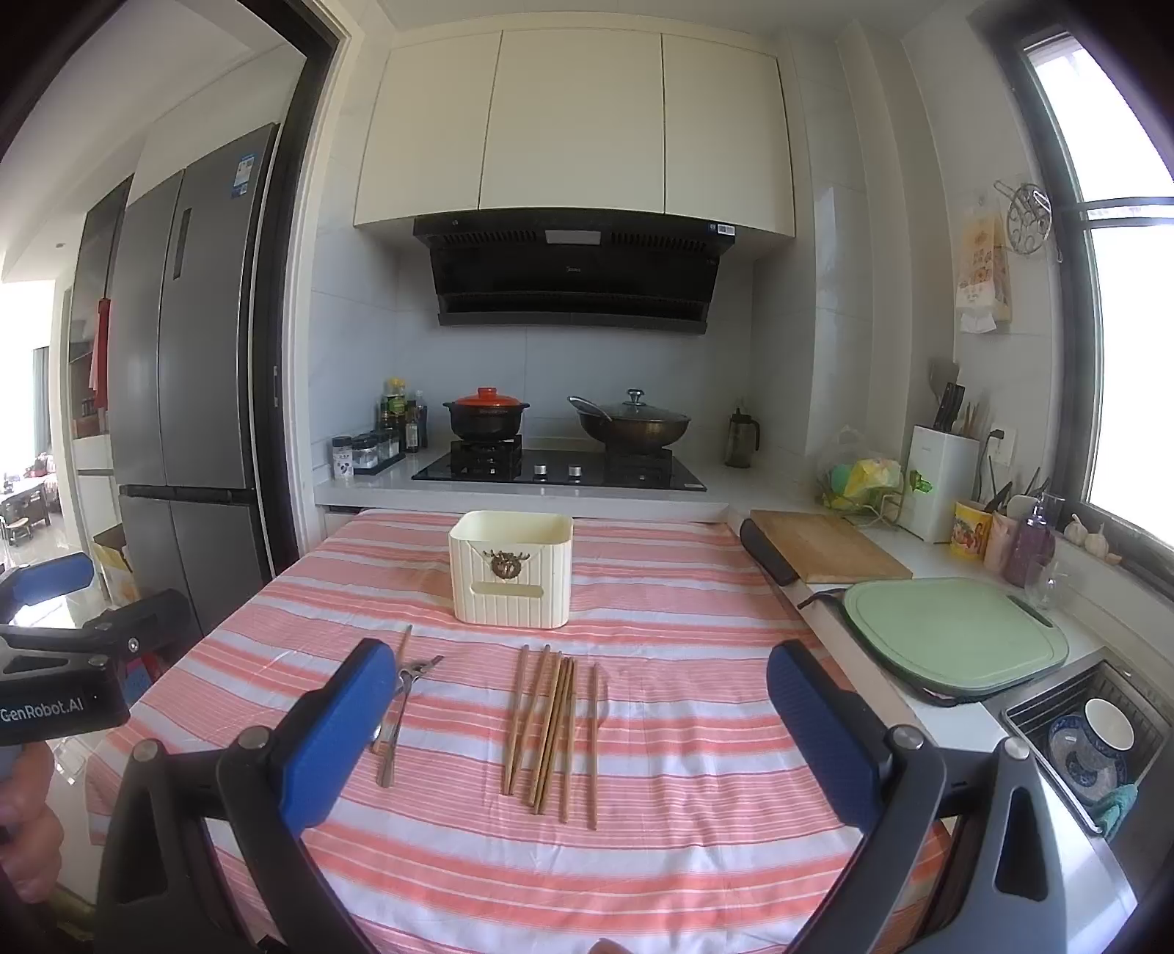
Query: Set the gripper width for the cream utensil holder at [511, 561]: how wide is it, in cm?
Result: 16.1cm.
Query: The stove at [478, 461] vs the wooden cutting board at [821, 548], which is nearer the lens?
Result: The wooden cutting board.
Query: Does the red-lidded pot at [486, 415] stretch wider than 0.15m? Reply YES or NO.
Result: YES.
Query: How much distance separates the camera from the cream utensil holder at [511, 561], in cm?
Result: 57.4cm.
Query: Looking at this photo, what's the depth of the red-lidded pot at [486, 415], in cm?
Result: 121.8cm.
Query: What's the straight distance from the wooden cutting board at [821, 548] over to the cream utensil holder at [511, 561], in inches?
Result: 20.8in.
